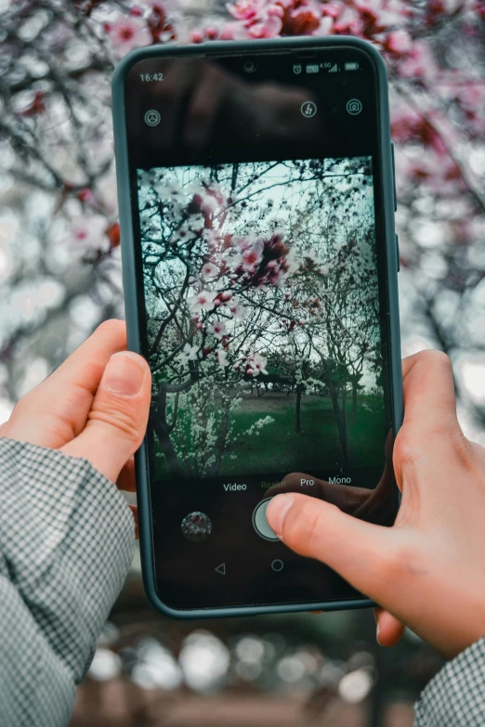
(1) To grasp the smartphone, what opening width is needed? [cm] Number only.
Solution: 7.5
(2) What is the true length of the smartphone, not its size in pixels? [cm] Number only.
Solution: 16.0
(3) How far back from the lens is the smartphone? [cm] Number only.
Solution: 24.9
